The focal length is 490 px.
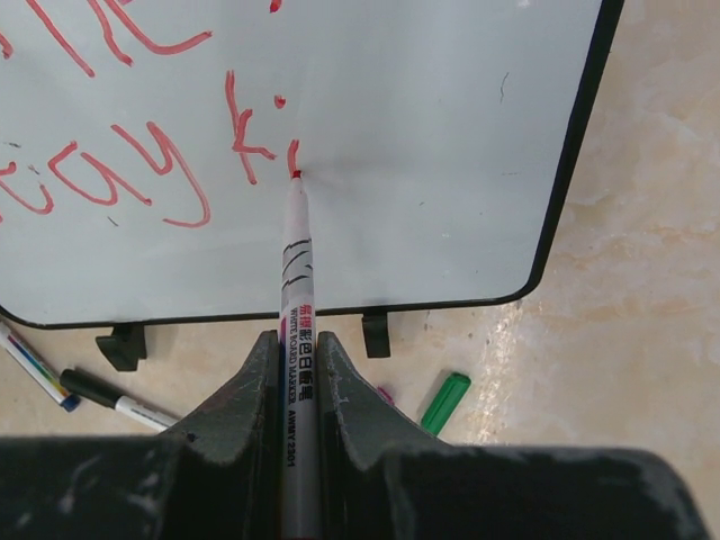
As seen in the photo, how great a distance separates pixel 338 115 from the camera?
0.519 feet

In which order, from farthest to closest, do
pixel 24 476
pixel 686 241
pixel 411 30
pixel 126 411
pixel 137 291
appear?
pixel 126 411
pixel 686 241
pixel 137 291
pixel 411 30
pixel 24 476

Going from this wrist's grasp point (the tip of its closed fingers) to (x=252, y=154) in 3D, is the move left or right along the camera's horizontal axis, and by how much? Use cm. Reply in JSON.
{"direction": "left", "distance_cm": 2.1}

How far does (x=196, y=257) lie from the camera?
0.725 ft

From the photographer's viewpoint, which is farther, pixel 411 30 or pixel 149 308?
pixel 149 308

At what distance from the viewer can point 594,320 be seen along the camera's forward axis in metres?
0.274

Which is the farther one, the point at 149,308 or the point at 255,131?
the point at 149,308

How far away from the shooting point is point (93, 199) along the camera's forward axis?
191mm

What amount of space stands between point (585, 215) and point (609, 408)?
10.7 centimetres

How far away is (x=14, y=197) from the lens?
0.190 m

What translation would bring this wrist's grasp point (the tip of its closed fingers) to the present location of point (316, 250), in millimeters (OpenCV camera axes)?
(-2, -30, 68)

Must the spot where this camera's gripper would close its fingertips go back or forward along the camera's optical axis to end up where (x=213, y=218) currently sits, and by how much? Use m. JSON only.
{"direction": "forward", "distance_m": 0.052}

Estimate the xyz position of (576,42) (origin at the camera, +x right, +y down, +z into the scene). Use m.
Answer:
(0.060, -0.064, 0.141)

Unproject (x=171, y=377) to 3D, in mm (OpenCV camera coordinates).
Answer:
(-119, 68, 297)

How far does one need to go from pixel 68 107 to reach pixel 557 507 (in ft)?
0.591

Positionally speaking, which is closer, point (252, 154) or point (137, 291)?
point (252, 154)

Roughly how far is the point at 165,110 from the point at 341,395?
4.63 inches

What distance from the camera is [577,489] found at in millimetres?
34

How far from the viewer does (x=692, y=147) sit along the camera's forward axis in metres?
0.264

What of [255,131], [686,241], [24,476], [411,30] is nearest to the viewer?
[24,476]

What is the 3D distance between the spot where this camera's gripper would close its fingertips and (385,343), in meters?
0.118

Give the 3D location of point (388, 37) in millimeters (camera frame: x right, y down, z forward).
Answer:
(8, -65, 136)

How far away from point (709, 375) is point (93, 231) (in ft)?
1.043

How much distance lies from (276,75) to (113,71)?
5.2 cm

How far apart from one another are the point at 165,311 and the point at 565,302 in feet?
0.719

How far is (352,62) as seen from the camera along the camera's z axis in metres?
0.143

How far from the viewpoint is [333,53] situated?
0.141m
